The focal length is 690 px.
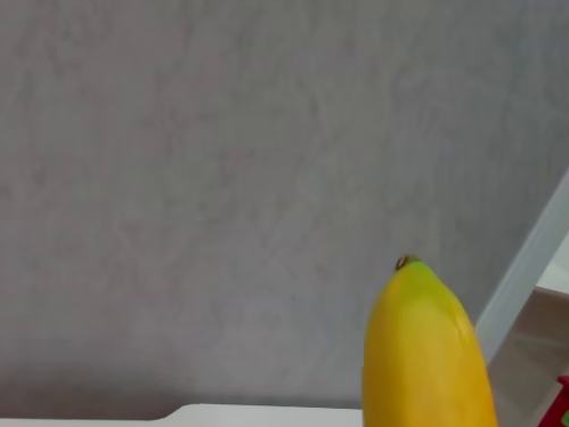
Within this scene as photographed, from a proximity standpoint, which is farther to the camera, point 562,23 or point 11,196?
point 562,23

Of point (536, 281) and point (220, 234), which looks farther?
point (536, 281)

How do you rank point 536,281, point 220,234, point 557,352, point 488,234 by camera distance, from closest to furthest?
1. point 220,234
2. point 488,234
3. point 536,281
4. point 557,352

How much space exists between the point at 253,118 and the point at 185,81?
67 millimetres

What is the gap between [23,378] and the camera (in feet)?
1.85

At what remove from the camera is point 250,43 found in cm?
51.9

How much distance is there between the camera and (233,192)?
0.57m

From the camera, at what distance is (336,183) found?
621 millimetres

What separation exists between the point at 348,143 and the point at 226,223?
12.7 cm

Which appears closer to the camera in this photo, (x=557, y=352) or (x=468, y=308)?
(x=468, y=308)

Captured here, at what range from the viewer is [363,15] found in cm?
55.2

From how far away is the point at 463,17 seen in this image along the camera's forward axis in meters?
0.60

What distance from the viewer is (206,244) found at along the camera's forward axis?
588mm

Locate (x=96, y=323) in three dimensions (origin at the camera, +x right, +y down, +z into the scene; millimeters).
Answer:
(-154, 90, 572)

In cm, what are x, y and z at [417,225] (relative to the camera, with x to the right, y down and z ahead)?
(13.3, 1.2, 69.5)

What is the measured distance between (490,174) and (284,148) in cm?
24.6

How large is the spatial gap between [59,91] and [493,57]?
382 mm

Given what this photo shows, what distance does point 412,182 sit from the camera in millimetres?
663

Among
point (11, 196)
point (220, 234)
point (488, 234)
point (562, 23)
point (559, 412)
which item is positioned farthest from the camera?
point (559, 412)

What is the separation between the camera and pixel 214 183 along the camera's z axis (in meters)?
0.56

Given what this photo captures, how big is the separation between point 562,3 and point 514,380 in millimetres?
1641

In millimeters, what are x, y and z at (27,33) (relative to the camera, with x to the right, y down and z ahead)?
(-163, -114, 444)
